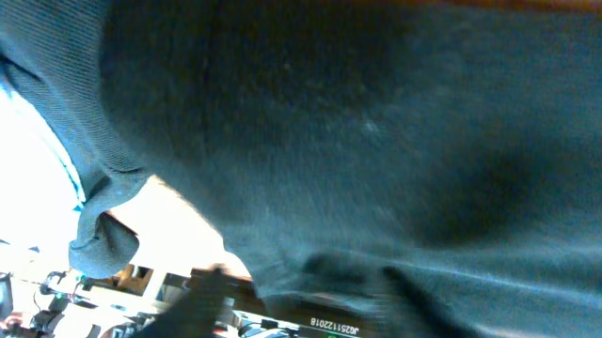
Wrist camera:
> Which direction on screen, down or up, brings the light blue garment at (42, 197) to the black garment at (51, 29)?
up
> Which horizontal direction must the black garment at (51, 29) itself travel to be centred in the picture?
right
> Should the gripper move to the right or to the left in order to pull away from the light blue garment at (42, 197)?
right
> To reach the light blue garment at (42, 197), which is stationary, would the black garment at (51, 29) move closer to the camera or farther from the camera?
farther
